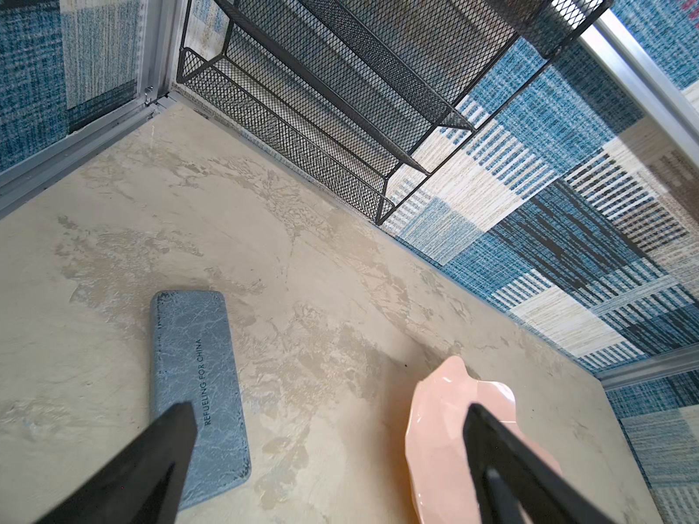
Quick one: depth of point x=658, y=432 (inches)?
28.6

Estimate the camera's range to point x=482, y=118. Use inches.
18.2

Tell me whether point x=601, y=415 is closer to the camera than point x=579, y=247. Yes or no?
No.

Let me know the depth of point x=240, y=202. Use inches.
16.2

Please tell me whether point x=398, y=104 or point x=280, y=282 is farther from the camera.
point x=398, y=104

